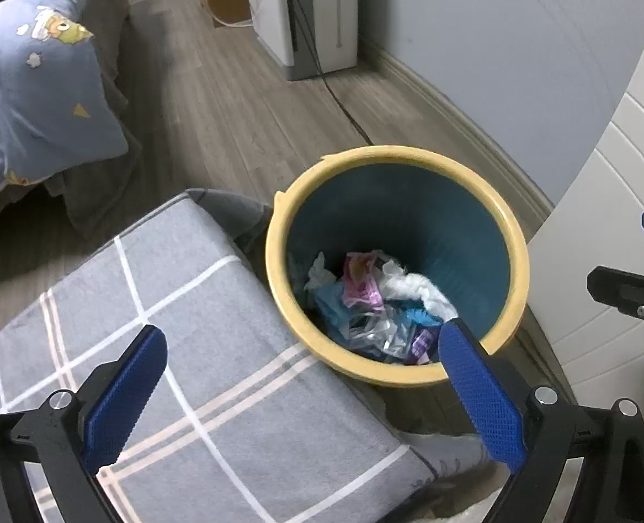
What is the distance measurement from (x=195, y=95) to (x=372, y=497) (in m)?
1.051

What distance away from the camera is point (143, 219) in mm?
371

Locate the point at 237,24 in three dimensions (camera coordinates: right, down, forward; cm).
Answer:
(-35.6, -101.5, 117.0)

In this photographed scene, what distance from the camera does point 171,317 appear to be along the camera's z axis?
313mm

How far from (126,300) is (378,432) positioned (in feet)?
0.932

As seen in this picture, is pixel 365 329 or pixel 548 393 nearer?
pixel 548 393

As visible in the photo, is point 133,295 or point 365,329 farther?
point 365,329

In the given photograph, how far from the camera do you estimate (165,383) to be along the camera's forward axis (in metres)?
0.282

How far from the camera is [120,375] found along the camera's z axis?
7.7 centimetres

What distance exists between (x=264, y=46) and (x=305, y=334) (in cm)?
108.6

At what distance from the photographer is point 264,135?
779 millimetres

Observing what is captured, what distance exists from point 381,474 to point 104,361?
0.940 feet

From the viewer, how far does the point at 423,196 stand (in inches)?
15.95

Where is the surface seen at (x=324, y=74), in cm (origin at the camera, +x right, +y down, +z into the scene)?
(1.2, -55.9, 91.2)

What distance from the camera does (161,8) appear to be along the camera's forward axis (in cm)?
146.8

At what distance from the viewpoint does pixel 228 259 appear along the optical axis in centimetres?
33.8

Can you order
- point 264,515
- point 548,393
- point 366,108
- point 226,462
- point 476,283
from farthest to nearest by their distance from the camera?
point 366,108
point 476,283
point 226,462
point 264,515
point 548,393
